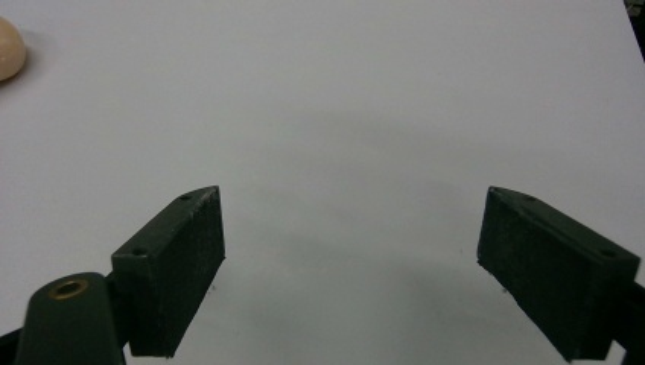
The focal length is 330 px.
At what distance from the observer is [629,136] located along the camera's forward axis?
16.1 centimetres

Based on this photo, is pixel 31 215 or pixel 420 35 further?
pixel 420 35

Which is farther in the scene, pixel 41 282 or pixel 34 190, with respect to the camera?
pixel 34 190

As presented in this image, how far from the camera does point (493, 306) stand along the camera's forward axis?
116mm

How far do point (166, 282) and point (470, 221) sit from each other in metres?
0.115

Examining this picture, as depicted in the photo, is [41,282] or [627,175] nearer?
[41,282]

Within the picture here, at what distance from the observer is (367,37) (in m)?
0.201

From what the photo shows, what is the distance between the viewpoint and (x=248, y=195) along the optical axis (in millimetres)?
140

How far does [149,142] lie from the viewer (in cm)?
15.4

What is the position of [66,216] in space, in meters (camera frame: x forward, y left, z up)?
(0.133, 0.104, -0.014)

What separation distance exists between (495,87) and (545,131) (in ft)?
0.115

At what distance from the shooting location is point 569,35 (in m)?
0.205

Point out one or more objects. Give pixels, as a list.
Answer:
- soap (8,49)

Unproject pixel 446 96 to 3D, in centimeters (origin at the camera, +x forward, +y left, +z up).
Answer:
(17.4, -6.6, 4.5)

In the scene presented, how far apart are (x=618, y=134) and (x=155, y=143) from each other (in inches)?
8.79

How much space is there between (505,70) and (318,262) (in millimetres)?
153

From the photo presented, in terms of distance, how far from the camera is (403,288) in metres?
0.120

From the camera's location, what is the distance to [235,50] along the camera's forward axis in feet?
0.630
